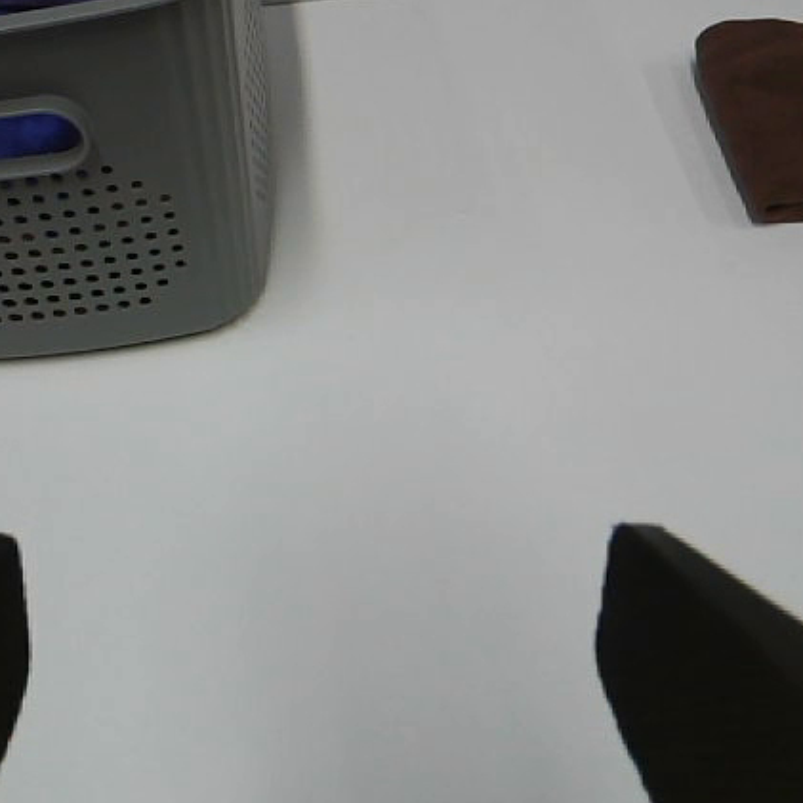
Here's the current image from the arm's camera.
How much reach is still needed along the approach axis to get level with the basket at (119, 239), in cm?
31.2 centimetres
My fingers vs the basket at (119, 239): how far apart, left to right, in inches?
left by 3.2 inches
